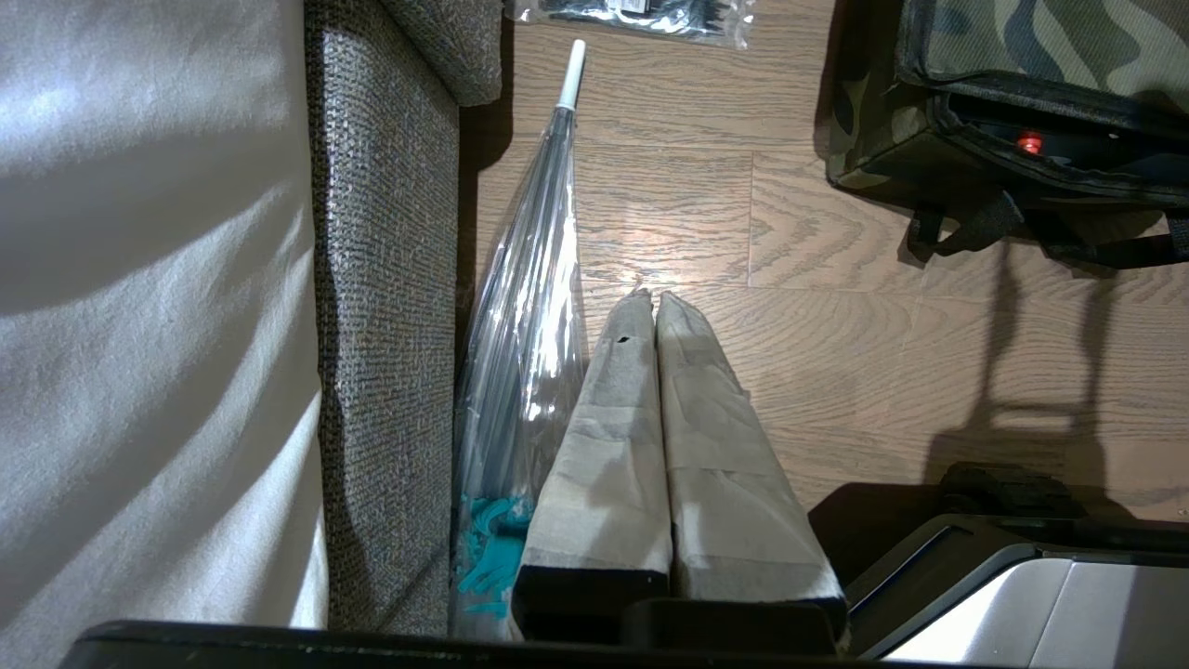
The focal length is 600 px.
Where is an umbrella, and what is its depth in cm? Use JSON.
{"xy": [522, 368], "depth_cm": 52.1}
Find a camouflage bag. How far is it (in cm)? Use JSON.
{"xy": [1013, 98], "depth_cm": 39.1}
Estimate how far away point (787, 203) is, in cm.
58.1
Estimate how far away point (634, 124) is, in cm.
58.5
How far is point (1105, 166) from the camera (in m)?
0.41
